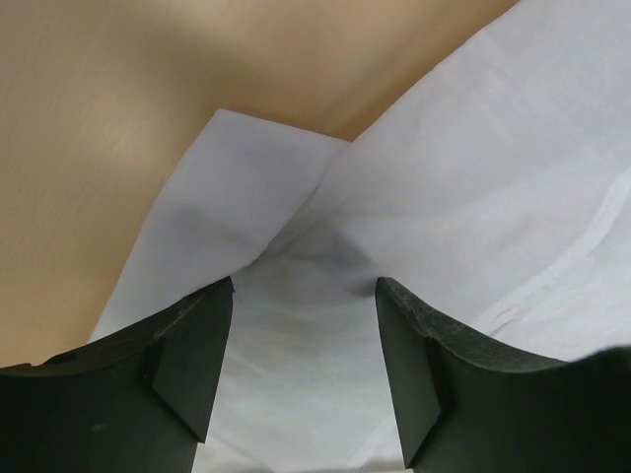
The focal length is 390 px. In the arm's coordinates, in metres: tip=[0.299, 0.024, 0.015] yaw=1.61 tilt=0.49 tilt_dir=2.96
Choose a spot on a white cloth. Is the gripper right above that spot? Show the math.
White cloth: pixel (483, 194)
Where the gripper would land: (302, 282)
Offset right in the picture ≈ 0.067 m
Offset up in the picture ≈ 0.033 m
Picture right, in the arm's axes = (cos(yaw), sin(yaw)) = (cos(1.61), sin(1.61)) = (-0.039, 0.999)
Picture up, in the arm's axes = (-sin(yaw), cos(yaw)) = (-0.999, -0.039)
Move = offset right × picture right + offset up × picture up = 0.067 × (-0.039, 0.999) + 0.033 × (-0.999, -0.039) = (-0.036, 0.066) m
New position = tip + move = (0.299, 0.024) + (-0.036, 0.066) = (0.263, 0.090) m
Distance to move = √((-0.036)² + 0.066²) = 0.075 m
Lined up (within 0.02 m)? 0.075 ≥ 0.02, so no
